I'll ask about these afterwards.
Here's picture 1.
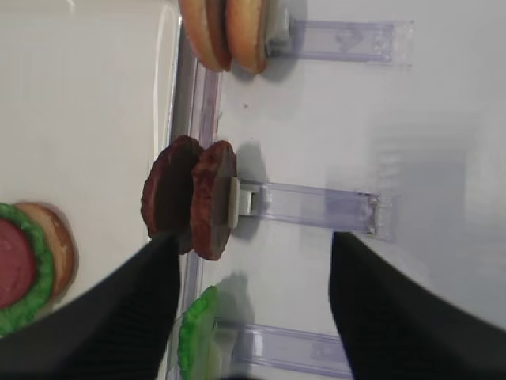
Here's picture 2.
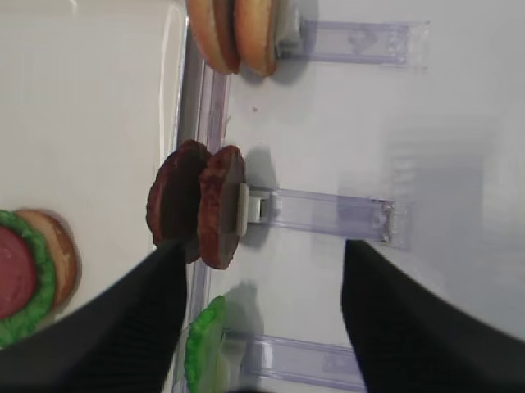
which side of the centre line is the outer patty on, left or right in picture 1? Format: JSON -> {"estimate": "left"}
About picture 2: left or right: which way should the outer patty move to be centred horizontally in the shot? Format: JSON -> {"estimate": "right"}
